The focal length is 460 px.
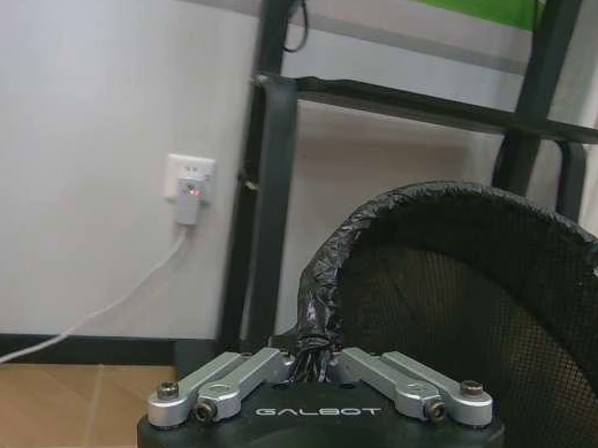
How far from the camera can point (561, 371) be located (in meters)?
0.278

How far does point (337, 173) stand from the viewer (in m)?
0.911

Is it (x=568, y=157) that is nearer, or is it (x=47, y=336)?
(x=568, y=157)

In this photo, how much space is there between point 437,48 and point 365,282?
2.553ft

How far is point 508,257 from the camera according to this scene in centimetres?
27.9

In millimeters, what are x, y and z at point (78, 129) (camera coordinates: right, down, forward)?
(-377, -162, 763)

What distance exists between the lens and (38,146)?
2.469ft

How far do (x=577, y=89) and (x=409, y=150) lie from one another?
13.04 inches

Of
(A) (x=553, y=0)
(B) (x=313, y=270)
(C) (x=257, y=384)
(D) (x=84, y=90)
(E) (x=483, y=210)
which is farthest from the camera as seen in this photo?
(A) (x=553, y=0)

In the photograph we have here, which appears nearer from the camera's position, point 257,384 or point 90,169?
point 257,384

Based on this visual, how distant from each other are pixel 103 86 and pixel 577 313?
2.464 feet

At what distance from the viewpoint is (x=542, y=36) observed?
0.843m

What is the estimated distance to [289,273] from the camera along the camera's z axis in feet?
3.081

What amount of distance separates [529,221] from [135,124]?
0.693 metres

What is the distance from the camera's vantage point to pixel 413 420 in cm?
12.6

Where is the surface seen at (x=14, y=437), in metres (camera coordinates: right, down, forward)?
(-0.437, 0.327, 0.660)

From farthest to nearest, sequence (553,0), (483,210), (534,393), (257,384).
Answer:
1. (553,0)
2. (534,393)
3. (483,210)
4. (257,384)

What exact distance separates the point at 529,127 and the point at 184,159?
0.560 meters

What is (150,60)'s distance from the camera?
2.515 ft

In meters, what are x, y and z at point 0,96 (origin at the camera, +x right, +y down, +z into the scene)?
(-0.486, -0.208, 0.718)

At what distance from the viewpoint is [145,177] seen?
814mm

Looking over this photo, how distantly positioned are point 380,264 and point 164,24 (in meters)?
0.668

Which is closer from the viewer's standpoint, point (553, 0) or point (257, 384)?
point (257, 384)
